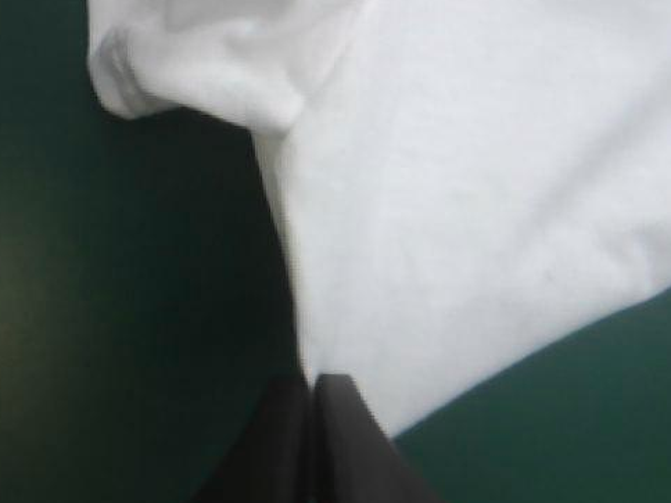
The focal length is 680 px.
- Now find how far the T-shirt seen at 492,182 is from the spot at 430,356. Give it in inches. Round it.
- Approximately 2 inches
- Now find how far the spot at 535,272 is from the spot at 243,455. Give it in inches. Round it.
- Approximately 4 inches
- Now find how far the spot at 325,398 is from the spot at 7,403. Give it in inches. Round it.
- Approximately 4 inches
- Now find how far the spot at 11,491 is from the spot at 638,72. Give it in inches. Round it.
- Approximately 7 inches
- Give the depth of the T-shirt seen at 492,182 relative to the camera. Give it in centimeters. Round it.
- Approximately 17 centimeters
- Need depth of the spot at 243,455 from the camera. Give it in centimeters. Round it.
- Approximately 9 centimeters
